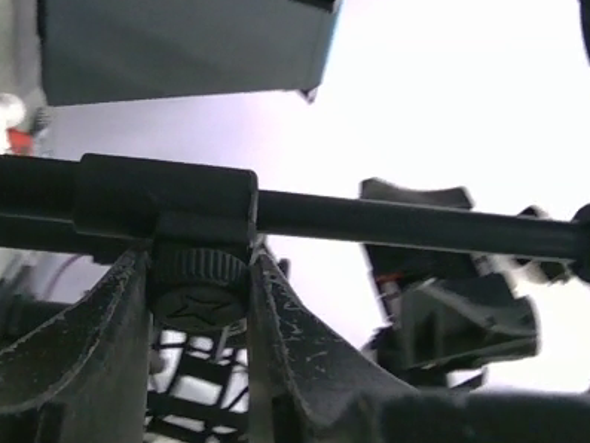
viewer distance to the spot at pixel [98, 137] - 86 centimetres
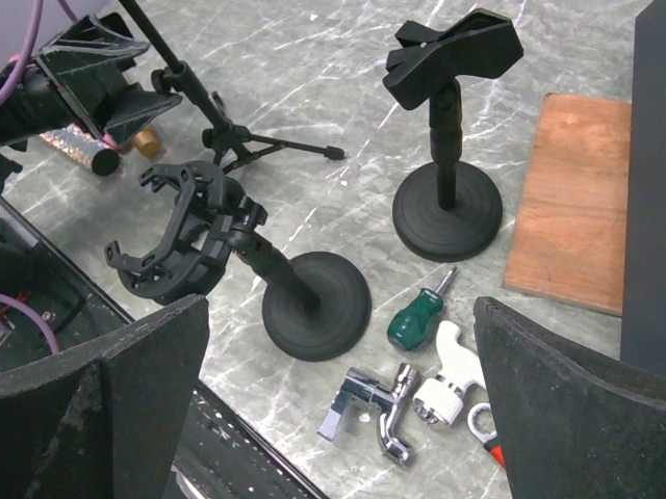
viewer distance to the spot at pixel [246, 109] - 57 centimetres
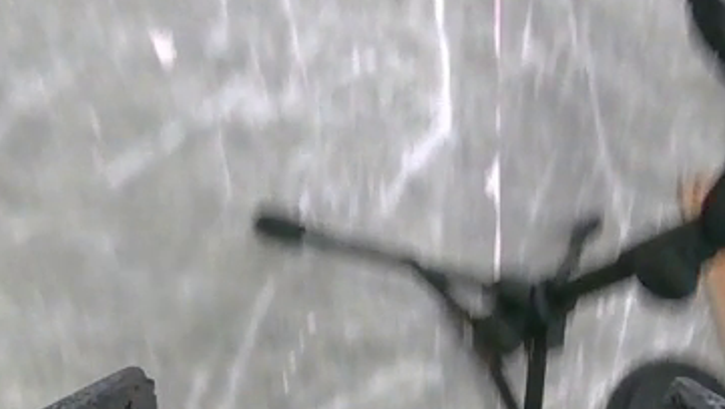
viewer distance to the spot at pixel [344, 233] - 41 centimetres
